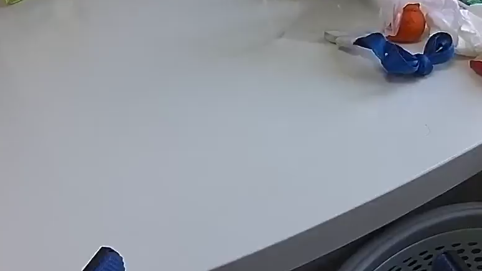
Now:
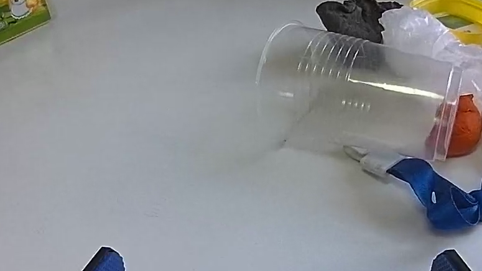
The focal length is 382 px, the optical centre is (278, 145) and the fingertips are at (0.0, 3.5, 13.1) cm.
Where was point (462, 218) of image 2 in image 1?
[406, 64]
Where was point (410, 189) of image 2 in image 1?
[372, 54]
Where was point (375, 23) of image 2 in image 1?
out of view
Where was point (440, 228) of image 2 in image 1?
[394, 77]
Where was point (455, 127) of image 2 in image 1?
[402, 18]
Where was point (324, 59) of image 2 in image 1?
out of view
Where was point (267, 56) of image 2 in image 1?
out of view
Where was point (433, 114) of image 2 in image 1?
[388, 12]
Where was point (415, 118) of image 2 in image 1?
[373, 14]
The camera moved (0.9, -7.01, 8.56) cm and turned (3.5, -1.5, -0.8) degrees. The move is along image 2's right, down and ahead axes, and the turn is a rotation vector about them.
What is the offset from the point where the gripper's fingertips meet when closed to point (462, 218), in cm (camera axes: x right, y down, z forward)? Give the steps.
Same point in image 1: (406, 64)
Lens distortion: too large to triangulate
Depth by eye ≈ 15.9 cm
Right of the camera ≈ 8.5 cm
Down from the camera ≈ 3.4 cm
From the fingertips = (right, down, depth) - fingertips = (8.5, 3.4, 15.9) - (0.0, 3.5, 13.1) = (8.5, -0.1, 2.8) cm
Between the fingers? no
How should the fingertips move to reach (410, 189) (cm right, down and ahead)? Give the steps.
Same point in image 1: (372, 54)
Lens distortion: small
Corrected for the turn = (372, 54) rotated by (-3.5, 1.5, 0.8) degrees = (383, 79)
Parallax in y = 79 - 189 = -110 px
Pixels from centre = 79 - 145 = -66 px
Depth = (focal length * move down - pixels from centre * move ahead) / parallax = (382 * (-7.01) - (-66) * 8.56) / (-110) = (-2677.82 - (-564.96)) / (-110) = -2112.86 / (-110) = 19.2 cm
Right of the camera ≈ 7.0 cm
Down from the camera ≈ 2.3 cm
From the fingertips = (right, down, depth) - fingertips = (7.0, 2.3, 19.2) - (0.0, 3.5, 13.1) = (7.0, -1.2, 6.1) cm
Between the fingers? no
